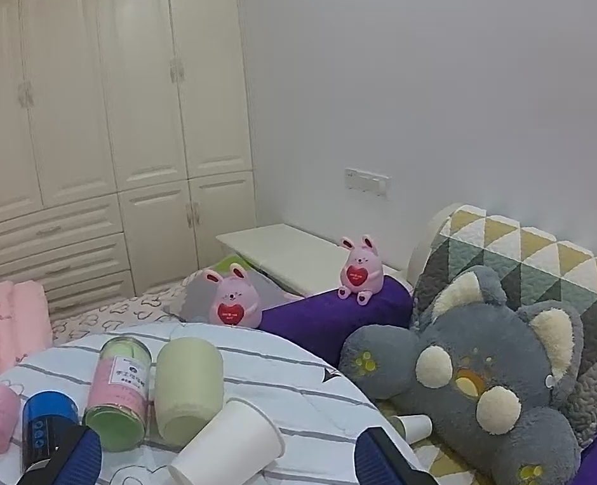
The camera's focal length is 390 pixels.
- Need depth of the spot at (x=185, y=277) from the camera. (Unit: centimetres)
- It's about 218.5 centimetres away.
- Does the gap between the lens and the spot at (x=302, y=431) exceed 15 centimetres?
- yep
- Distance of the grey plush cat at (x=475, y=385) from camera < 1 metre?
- yep
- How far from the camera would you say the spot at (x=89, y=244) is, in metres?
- Close to 1.839 metres.
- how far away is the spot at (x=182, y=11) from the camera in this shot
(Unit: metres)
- It's about 1.830 metres away.
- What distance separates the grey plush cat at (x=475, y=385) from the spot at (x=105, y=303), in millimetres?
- My estimate is 1878 millimetres.
